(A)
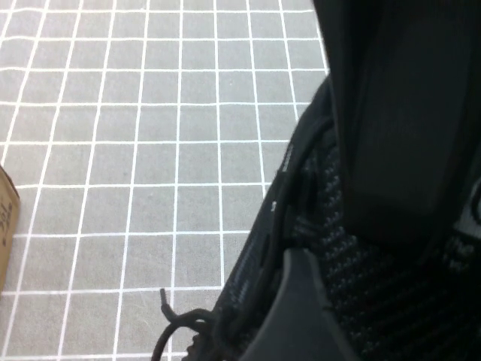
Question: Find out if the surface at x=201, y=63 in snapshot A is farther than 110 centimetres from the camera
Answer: No.

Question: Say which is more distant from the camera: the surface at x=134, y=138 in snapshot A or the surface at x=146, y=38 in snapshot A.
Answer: The surface at x=146, y=38 in snapshot A.

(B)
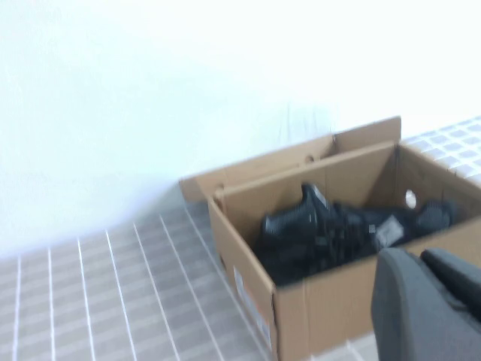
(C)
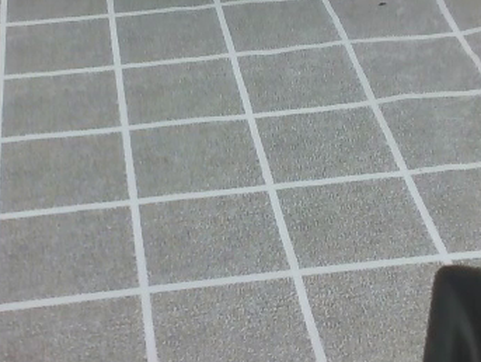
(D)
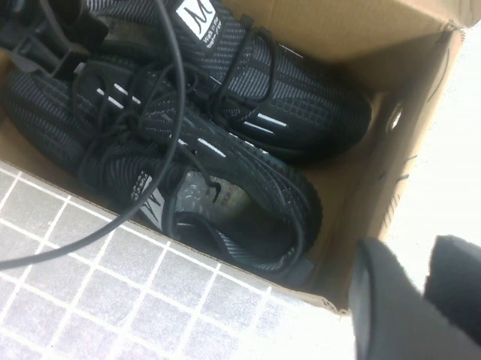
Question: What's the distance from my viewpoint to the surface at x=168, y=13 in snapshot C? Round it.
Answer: Roughly 37 centimetres.

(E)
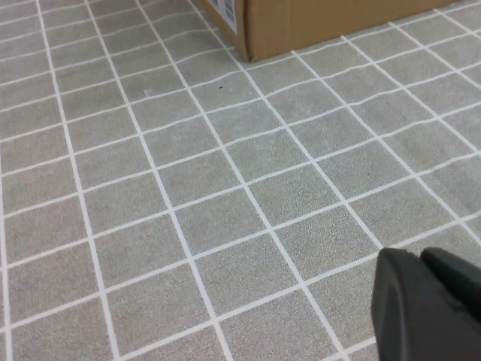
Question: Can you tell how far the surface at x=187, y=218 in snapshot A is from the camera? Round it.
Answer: Roughly 39 centimetres.

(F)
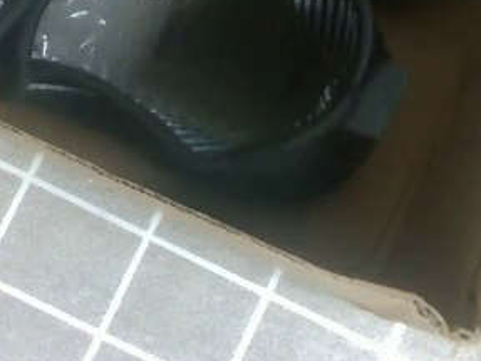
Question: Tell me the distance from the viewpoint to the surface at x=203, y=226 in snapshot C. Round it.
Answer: Roughly 28 centimetres.

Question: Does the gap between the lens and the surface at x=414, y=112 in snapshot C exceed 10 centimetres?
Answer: Yes.

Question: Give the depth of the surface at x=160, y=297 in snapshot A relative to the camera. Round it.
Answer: Roughly 35 centimetres.

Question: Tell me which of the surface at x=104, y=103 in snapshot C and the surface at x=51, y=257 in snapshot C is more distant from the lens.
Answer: The surface at x=104, y=103 in snapshot C.

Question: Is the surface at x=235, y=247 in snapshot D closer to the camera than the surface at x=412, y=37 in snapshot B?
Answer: Yes.

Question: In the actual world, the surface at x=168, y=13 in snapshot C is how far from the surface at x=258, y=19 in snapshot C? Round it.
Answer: Roughly 4 centimetres.

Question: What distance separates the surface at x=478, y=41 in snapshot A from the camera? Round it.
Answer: Roughly 8 centimetres.

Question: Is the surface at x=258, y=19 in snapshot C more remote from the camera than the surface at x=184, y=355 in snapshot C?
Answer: Yes.

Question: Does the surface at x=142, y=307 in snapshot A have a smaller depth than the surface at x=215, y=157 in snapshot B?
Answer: Yes.

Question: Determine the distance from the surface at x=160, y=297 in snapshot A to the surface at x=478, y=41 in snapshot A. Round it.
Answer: Roughly 30 centimetres.

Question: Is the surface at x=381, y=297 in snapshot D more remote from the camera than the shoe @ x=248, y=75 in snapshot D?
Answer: No.

